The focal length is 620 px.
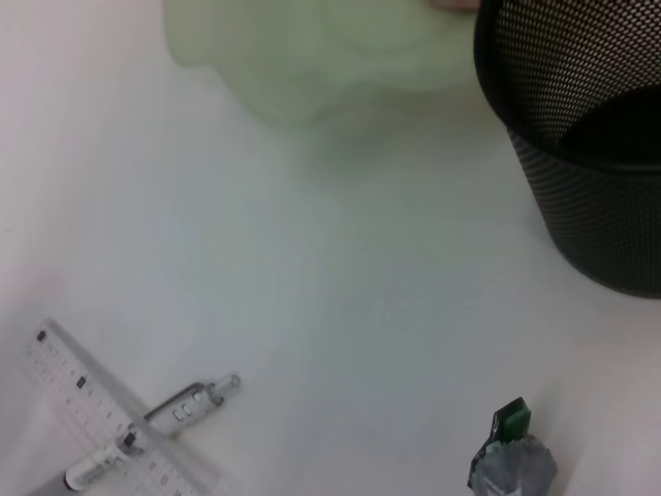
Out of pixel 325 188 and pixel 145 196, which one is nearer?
pixel 325 188

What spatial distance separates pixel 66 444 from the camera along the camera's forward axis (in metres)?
0.31

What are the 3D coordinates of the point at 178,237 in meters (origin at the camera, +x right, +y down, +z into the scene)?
(-0.082, -0.006, 0.322)

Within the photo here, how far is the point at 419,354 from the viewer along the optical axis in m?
0.24

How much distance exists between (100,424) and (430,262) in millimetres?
174

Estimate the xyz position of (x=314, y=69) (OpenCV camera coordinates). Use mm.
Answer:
(-11, -87, 304)

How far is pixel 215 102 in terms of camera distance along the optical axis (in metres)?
0.34

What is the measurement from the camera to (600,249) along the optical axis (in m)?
0.18

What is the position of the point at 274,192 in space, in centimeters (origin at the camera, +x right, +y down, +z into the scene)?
(-3.1, -2.8, 30.4)

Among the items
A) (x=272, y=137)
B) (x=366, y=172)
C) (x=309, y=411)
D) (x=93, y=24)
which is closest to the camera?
(x=309, y=411)

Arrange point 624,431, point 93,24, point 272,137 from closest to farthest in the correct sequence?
point 624,431 < point 272,137 < point 93,24

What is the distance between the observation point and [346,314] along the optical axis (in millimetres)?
264

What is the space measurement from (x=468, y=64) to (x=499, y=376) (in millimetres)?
136

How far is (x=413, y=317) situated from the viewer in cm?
25.0

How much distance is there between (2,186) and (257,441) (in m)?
0.26

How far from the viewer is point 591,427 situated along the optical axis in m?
0.21

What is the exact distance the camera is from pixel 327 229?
0.28 meters

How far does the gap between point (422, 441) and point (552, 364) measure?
5.5 cm

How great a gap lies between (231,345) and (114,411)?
6.7 cm

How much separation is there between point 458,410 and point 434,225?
7.5 cm

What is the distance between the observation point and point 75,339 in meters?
0.33

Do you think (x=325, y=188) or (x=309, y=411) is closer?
(x=309, y=411)

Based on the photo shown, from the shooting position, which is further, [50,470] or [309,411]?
[50,470]
